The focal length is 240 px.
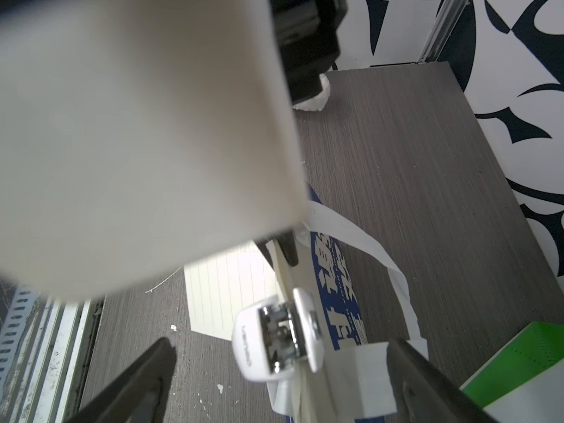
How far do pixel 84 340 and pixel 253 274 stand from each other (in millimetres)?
360

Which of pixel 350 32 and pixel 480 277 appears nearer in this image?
pixel 480 277

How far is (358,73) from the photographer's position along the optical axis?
55.1 cm

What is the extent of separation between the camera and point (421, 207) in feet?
1.339

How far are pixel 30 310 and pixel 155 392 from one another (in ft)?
1.519

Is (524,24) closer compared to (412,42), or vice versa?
(524,24)

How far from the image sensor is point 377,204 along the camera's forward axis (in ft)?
1.360

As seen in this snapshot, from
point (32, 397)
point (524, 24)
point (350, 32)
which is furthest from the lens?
point (350, 32)

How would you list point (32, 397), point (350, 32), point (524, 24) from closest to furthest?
1. point (32, 397)
2. point (524, 24)
3. point (350, 32)

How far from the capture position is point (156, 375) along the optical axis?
0.270 feet

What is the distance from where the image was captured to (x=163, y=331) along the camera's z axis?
355 millimetres

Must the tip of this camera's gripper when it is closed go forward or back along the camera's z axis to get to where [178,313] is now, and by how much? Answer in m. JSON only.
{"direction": "forward", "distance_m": 0.269}

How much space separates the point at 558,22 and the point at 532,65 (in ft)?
0.171

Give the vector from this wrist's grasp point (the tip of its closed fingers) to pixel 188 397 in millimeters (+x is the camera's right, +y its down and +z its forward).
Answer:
(-129, 182, 225)

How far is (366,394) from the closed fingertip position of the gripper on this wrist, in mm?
42

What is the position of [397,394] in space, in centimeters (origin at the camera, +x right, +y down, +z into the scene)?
(4.3, 6.3, 8.5)

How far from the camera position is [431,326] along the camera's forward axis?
33.4 cm

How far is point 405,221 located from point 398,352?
0.360 metres

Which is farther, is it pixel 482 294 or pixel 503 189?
pixel 503 189

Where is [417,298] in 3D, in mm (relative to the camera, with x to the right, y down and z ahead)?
(204, 121, 350)

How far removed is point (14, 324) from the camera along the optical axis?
1.209 ft

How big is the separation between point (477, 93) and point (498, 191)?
0.675 feet

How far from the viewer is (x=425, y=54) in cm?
59.0

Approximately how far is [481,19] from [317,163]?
16.55 inches

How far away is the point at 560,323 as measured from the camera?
1.070 ft

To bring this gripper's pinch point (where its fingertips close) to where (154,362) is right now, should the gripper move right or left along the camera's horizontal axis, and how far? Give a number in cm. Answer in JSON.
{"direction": "left", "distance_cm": 4.6}

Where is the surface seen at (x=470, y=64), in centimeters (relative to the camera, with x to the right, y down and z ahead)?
(39.7, -28.7, 49.0)
